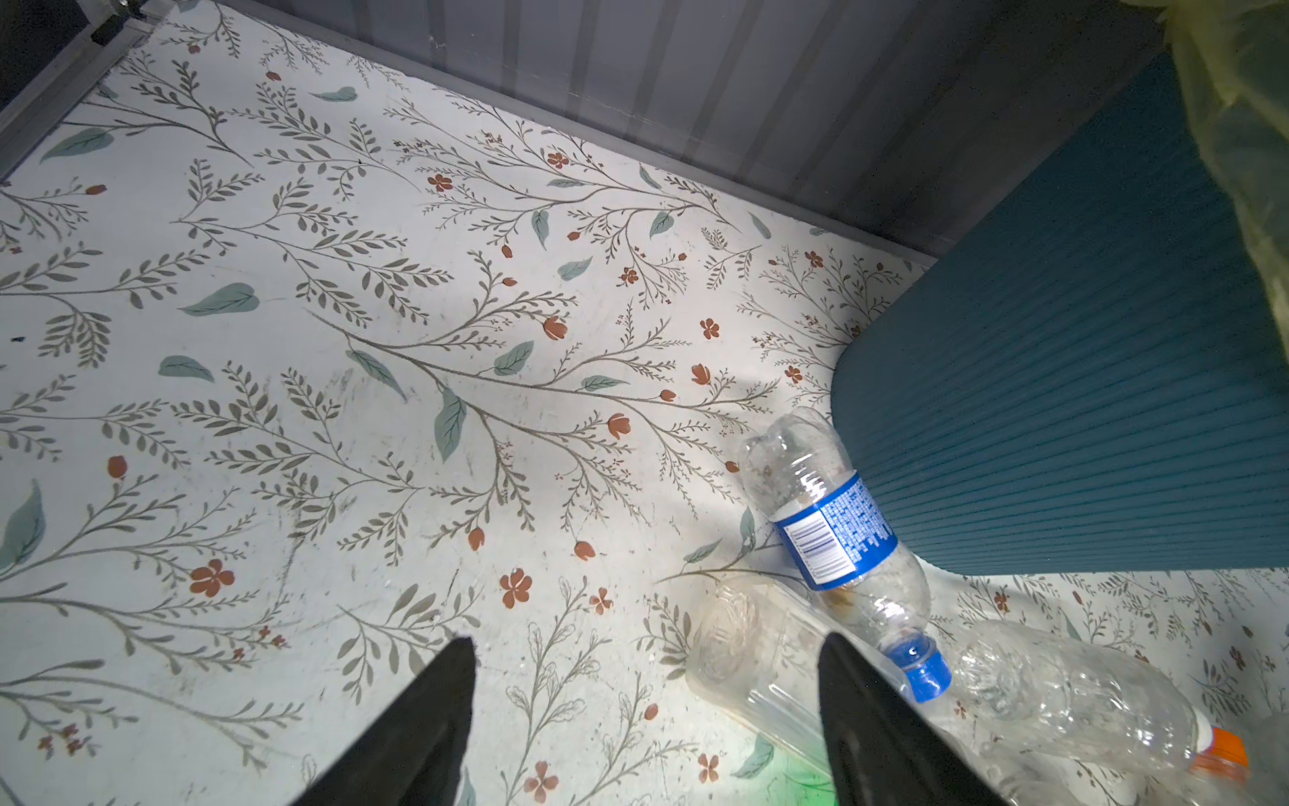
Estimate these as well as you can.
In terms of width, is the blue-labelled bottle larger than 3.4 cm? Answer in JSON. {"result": true}
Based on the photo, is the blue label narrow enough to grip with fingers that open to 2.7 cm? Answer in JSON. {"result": false}
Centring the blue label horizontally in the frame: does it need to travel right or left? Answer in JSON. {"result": "left"}
